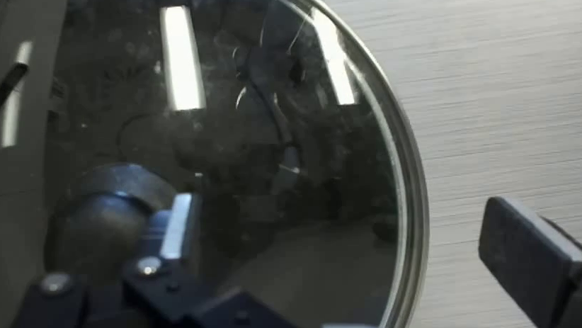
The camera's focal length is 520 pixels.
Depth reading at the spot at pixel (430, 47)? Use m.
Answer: 0.34
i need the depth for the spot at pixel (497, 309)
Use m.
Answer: 0.36
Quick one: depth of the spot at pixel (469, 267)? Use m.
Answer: 0.35
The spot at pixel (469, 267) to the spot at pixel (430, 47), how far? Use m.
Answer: 0.15
